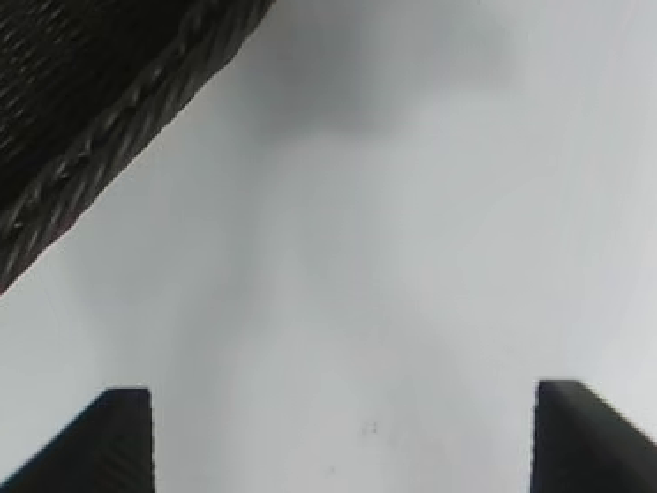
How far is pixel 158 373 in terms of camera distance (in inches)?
14.11

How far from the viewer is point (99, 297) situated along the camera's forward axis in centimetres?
36.3

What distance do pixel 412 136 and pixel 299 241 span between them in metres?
0.06

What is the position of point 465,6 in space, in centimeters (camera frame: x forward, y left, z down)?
(32.5, -4.9, -8.7)

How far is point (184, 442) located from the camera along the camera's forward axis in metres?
0.36

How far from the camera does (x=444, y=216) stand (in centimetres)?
33.1

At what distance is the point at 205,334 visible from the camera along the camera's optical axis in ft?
1.16

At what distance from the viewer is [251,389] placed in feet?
1.15

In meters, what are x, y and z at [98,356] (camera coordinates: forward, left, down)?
(0.364, 0.092, 0.044)

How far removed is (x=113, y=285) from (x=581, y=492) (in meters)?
0.28

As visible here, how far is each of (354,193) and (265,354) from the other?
70 mm

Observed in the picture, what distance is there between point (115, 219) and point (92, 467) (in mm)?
275

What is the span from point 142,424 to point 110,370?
0.849ft

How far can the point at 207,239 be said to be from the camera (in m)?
0.35

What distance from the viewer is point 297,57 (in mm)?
339

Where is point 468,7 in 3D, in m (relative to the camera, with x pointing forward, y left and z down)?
(0.325, -0.051, -0.086)

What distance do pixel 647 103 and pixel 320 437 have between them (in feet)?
0.55

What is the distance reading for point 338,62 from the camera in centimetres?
33.6
